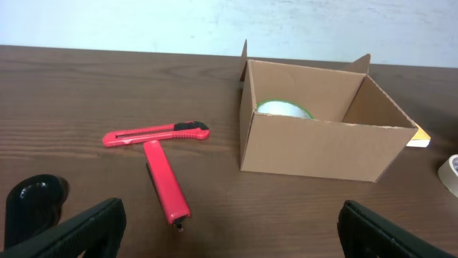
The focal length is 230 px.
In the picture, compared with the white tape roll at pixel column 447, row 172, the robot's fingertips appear lower.
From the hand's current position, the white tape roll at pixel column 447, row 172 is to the right.
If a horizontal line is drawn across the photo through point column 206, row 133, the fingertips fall below it.
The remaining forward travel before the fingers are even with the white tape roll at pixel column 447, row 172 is 19 cm.
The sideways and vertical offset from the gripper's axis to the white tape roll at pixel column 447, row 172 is 30 cm to the right and 12 cm down.
